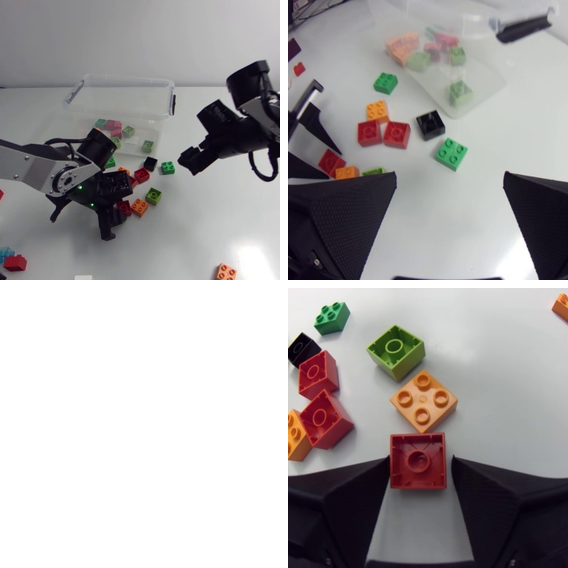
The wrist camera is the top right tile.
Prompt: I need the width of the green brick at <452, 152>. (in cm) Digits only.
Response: 3.4

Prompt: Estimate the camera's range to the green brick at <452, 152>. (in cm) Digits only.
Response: 22.7

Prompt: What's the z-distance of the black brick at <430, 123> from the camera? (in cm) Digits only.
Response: 24.8

